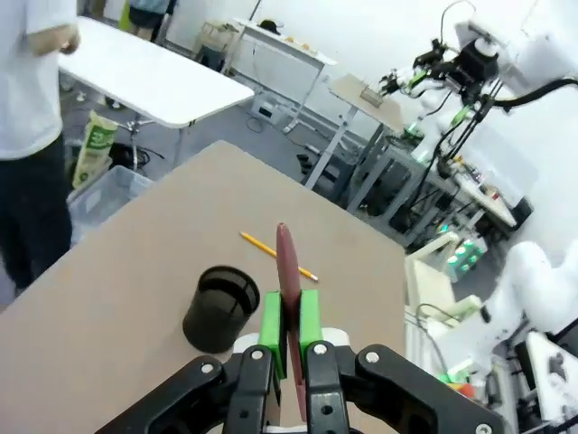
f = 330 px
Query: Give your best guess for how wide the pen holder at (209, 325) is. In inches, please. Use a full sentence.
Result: Side to side, the width of the pen holder at (209, 325) is about 2.9 inches.
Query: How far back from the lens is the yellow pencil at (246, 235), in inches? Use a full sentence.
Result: The estimated depth of the yellow pencil at (246, 235) from the camera is 25.2 inches.
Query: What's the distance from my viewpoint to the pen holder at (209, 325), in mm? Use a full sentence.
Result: In this image, the depth of the pen holder at (209, 325) is roughly 389 millimetres.
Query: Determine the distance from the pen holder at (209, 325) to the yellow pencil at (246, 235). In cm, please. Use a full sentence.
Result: distance from the pen holder at (209, 325) to the yellow pencil at (246, 235) is roughly 27.2 centimetres
